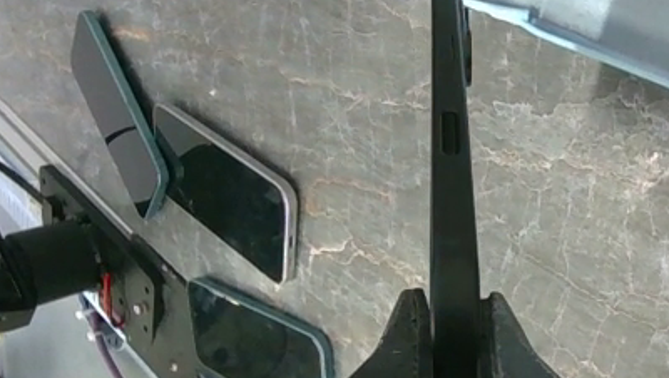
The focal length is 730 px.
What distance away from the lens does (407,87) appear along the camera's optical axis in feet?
1.13

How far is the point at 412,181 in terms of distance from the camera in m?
0.35

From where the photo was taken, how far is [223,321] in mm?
516

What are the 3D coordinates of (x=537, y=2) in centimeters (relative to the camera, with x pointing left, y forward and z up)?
(-8.0, 27.8, 7.3)

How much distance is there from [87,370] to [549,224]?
1.975 feet

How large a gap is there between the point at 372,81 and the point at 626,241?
0.15 meters

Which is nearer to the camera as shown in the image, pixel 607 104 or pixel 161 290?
pixel 607 104

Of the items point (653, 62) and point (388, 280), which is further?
point (388, 280)

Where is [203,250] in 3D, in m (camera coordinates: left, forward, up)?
(0.089, 0.533, -0.044)

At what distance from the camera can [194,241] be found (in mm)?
539

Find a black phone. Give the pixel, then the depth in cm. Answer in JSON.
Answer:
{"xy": [450, 156], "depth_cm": 13.6}

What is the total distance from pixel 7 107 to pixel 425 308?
717 millimetres

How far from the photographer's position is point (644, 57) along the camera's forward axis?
0.814 ft

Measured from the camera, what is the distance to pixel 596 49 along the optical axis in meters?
0.26

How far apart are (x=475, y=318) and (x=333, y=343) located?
32.9cm

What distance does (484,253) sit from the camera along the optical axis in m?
0.33

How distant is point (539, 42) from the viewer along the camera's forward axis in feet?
0.93

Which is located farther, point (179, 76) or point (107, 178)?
point (107, 178)
